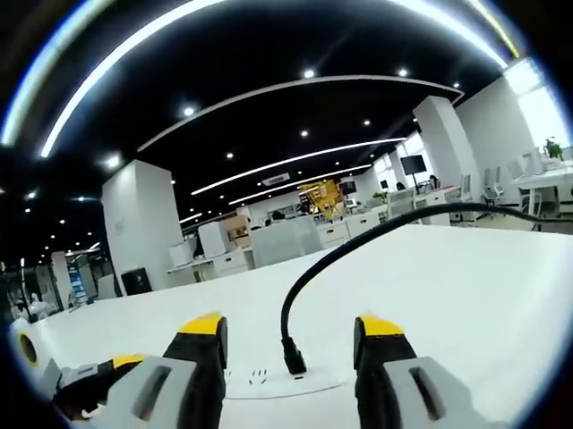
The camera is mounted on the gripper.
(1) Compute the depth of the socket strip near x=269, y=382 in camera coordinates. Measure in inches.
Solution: Roughly 5.4 inches
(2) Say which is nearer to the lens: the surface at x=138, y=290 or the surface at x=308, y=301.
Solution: The surface at x=308, y=301
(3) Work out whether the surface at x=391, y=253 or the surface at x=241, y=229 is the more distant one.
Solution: The surface at x=241, y=229
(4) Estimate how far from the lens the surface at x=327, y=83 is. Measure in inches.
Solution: Roughly 91.1 inches
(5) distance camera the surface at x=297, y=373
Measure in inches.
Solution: Roughly 5.6 inches
